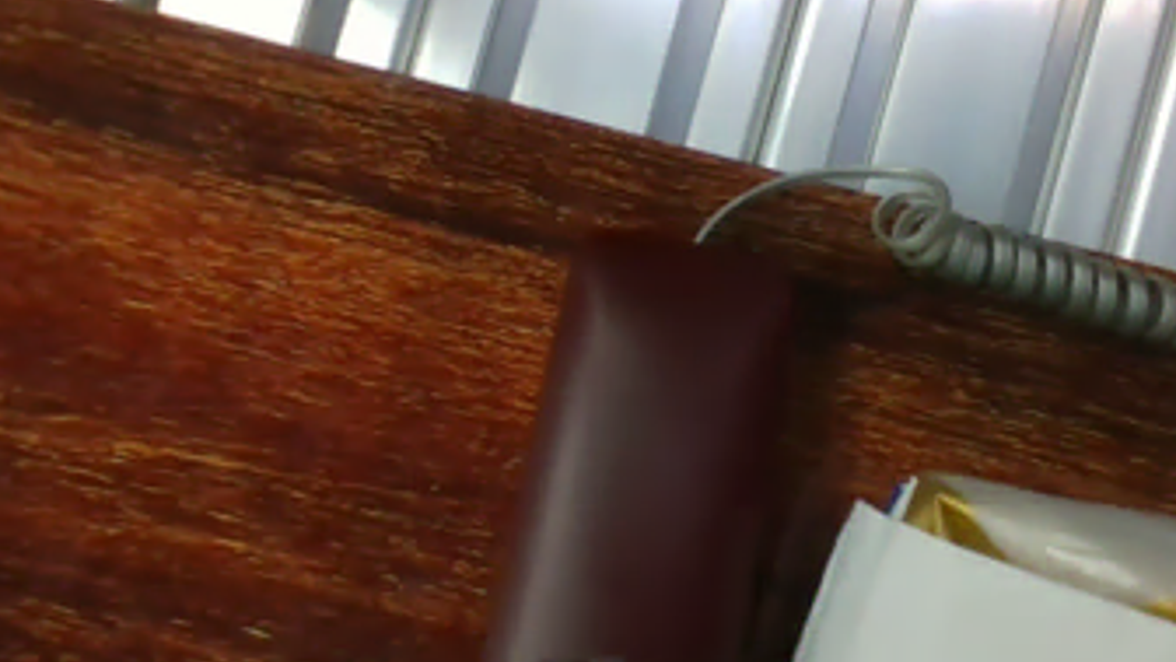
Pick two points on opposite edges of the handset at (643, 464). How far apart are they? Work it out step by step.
Physical size ≈ 5.0 cm
Opposite edges: (533, 441), (780, 494)
Size in the image = √((780 − 533)² + (494 − 441)²) = 253 px
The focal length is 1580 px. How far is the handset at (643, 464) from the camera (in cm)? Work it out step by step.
Distance from the camera = focal length × physical size ÷ size in the image = 1580 × 5.0 ÷ 253 = 31.2 cm
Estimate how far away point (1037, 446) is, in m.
0.334
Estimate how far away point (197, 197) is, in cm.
33.8
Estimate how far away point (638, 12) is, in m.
0.344
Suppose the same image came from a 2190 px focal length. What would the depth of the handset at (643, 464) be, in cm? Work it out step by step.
Distance from the camera = focal length × physical size ÷ size in the image = 2190 × 5.0 ÷ 253 = 43.3 cm
